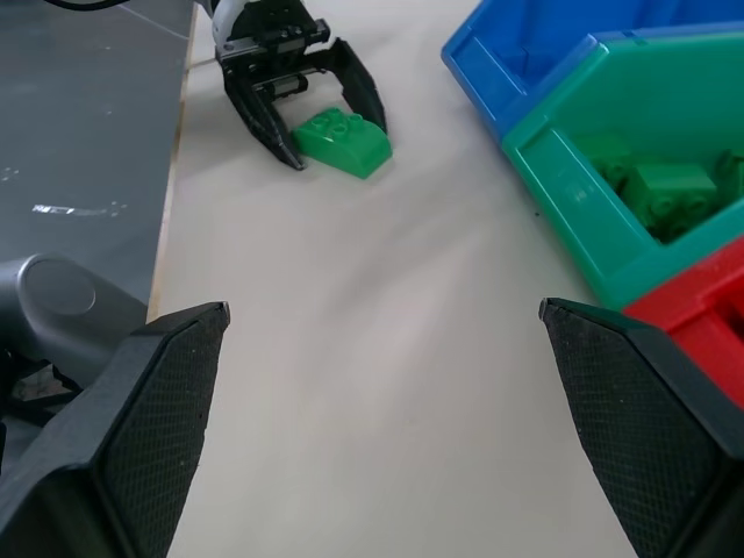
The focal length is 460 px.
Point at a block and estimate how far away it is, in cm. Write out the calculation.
Pixel: (337, 138)
Endpoints: (303, 123), (388, 158)
Span in the image = √((388 − 303)² + (158 − 123)²) = 92 px
True span ≈ 5.7 cm
Distance = focal length × true span / span in the image = 460 × 5.7 / 92 = 28.5 cm
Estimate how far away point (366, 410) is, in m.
0.179
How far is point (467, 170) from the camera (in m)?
0.282
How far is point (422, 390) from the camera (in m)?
0.184
